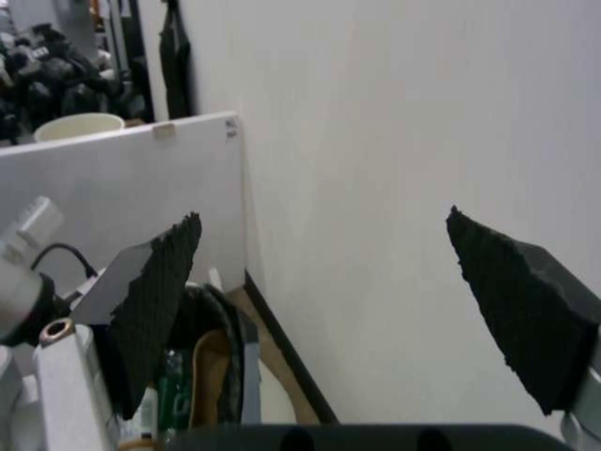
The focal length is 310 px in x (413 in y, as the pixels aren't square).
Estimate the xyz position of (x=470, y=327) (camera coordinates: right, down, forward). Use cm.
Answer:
(17.3, 7.7, 31.1)

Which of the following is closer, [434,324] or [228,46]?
[434,324]

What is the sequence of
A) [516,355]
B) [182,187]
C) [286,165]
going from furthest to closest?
[182,187] → [286,165] → [516,355]

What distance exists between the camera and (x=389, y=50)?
1.063 feet

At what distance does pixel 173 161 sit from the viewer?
68.6 cm

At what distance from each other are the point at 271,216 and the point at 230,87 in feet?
0.860

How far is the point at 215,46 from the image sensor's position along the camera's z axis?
30.01 inches

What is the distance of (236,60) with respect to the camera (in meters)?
0.673

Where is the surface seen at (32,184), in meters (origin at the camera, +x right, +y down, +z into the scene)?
(-0.484, -0.057, 0.549)

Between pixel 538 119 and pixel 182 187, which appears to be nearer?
pixel 538 119

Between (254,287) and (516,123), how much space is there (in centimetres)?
75.4

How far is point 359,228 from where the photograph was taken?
43.1cm

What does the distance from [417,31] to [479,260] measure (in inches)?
9.67

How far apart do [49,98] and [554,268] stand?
169.2cm

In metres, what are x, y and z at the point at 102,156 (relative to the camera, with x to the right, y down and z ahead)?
(-0.390, -0.103, 0.602)

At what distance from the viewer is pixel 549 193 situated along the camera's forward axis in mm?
229

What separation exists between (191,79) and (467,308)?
994mm

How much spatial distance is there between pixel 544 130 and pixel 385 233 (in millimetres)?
190

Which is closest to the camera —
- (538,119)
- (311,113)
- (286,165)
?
(538,119)

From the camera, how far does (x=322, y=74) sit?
42.7 cm

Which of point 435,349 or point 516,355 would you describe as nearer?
point 516,355

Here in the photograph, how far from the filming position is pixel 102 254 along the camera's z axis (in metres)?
0.664

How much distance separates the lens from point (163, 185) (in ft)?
2.272
